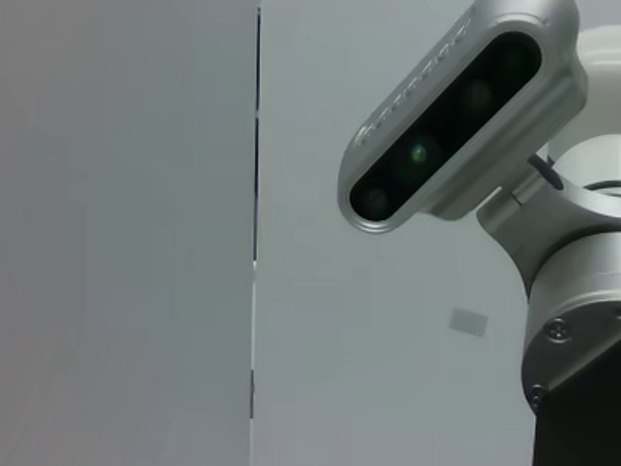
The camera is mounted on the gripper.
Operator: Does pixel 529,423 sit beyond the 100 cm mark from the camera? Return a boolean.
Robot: False
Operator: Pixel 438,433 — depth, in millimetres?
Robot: 854
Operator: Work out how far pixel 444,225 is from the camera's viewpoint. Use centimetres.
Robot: 85.7
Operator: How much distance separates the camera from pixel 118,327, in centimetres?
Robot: 69.6
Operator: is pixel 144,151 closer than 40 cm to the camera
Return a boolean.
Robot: False
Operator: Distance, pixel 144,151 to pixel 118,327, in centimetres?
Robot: 13.4
